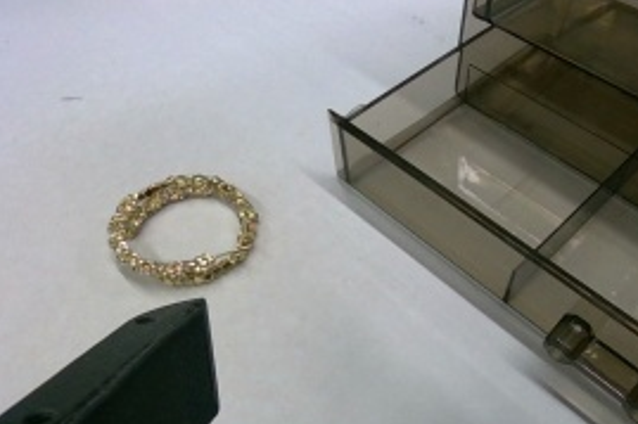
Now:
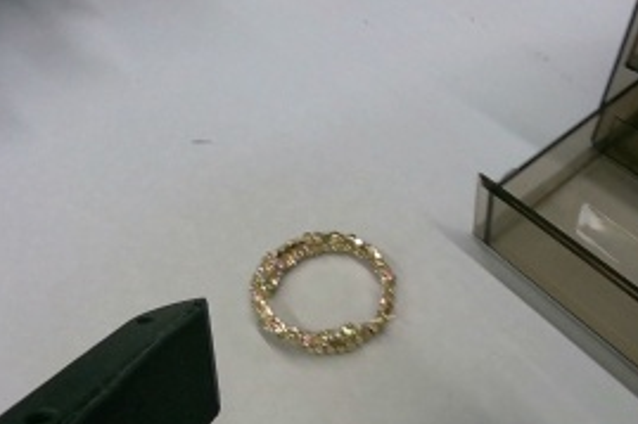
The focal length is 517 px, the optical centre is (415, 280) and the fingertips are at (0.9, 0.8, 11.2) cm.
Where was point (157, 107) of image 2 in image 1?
[26, 67]
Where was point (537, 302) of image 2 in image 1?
[394, 233]
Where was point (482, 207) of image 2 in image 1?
[337, 145]
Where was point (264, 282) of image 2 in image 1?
[123, 221]
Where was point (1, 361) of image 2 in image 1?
out of view
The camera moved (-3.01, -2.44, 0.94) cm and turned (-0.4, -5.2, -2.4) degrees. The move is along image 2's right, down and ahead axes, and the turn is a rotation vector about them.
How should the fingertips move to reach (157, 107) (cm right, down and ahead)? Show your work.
Match in image 1: (26, 67)
Lens distortion: small
Corrected for the turn = (26, 67) rotated by (0.4, 5.2, 2.4) degrees = (103, 61)
Disparity in x = 103 − 157 = -54 px
Pixels from centre = 103 − 415 = -312 px
Depth = (focal length × move right − pixels from centre × move ahead) / disparity = (517 × (-3.01) − (-312) × 0.94) / (-54) = (-1556.17 − (-293.28)) / (-54) = -1262.89 / (-54) = 23.4 cm
Right of the camera ≈ -11.7 cm
Down from the camera ≈ -8.0 cm
Offset = (right, down, depth) − fingertips = (-11.7, -8.0, 23.4) − (0.9, 0.8, 11.2) = (-12.6, -8.8, 12.2) cm
Between the fingers? no
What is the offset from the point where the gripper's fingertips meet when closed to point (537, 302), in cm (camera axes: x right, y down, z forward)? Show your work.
Match in image 1: (394, 233)
Lens distortion: small
Corrected for the turn = (394, 233) rotated by (0.4, 5.2, 2.4) degrees = (443, 229)
Disparity in x = 443 − 537 = -94 px
Pixels from centre = 443 − 415 = 28 px
Depth = (focal length × move right − pixels from centre × move ahead) / disparity = (517 × (-3.01) − 28 × 0.94) / (-94) = (-1556.17 − 26.32) / (-94) = -1582.49 / (-94) = 16.8 cm
Right of the camera = (x − centre x) × depth / focal length = (537 − 415) × 16.8 / 517 = 4.0 cm
Down from the camera = (y − centre y) × depth / focal length = (302 − 280) × 16.8 / 517 = 0.7 cm
Offset = (right, down, depth) − fingertips = (4.0, 0.7, 16.8) − (0.9, 0.8, 11.2) = (3.1, -0.1, 5.6) cm
Between the fingers? no
